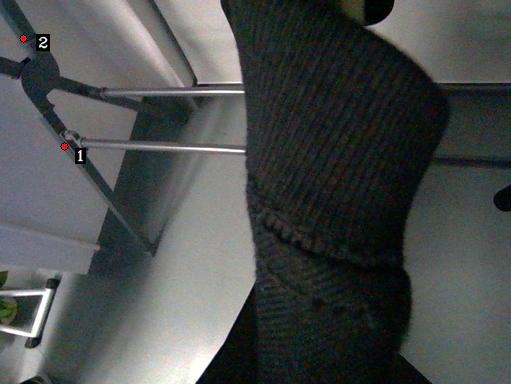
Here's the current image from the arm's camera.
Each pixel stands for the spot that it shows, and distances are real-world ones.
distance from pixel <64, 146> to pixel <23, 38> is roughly 0.262 m
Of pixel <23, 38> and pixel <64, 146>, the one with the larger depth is pixel <64, 146>.
